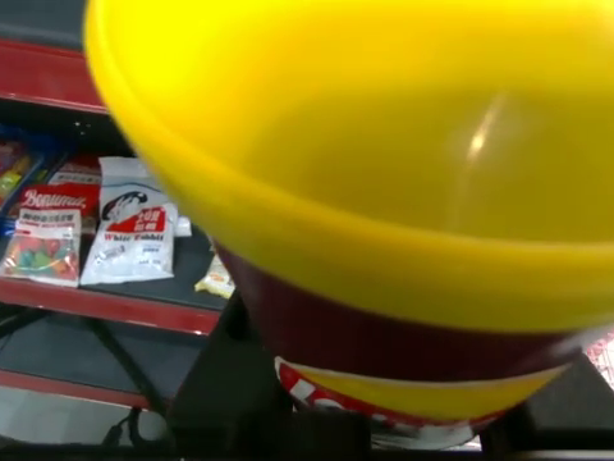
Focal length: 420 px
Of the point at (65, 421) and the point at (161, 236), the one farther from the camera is the point at (65, 421).
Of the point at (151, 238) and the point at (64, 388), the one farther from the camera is the point at (64, 388).
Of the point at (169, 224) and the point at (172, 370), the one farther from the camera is the point at (172, 370).
